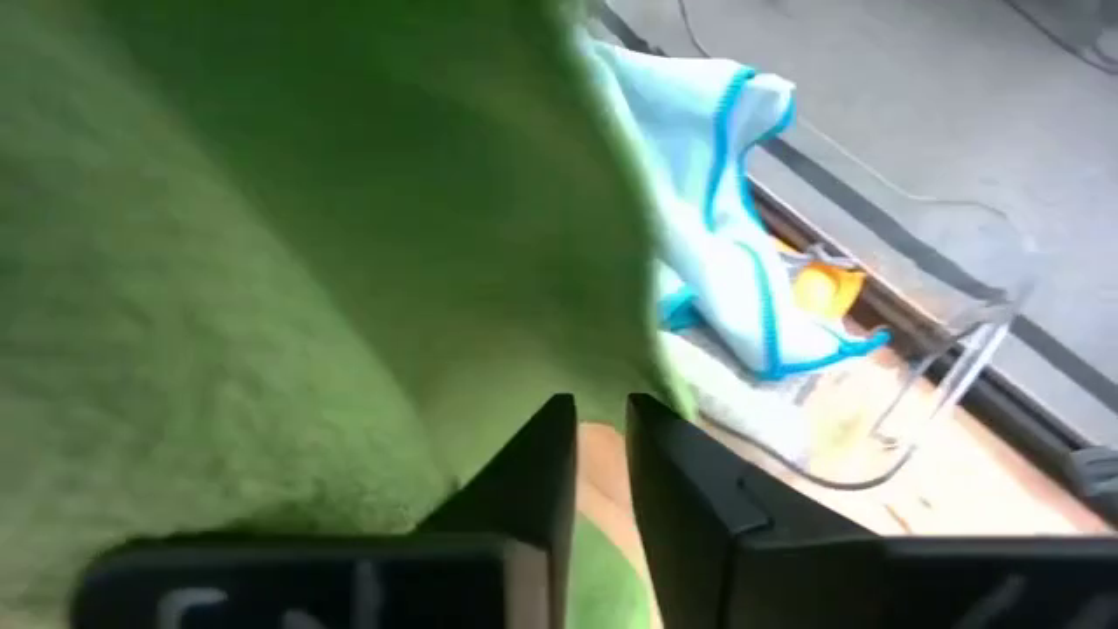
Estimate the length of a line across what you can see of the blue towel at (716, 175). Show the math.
Real span ≈ 16.7 cm
Edge pixels: (672, 58), (790, 372)
Apparent span = sqrt((790 - 672)^2 + (372 - 58)^2) = 335 px
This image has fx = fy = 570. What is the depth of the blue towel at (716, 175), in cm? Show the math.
Depth = focal length * real span / apparent span = 570 * 16.7 / 335 = 28.4 cm
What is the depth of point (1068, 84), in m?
1.878
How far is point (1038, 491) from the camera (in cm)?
30.3
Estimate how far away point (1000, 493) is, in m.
0.300
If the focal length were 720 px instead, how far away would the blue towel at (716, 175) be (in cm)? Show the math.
Depth = focal length * real span / apparent span = 720 * 16.7 / 335 = 35.9 cm
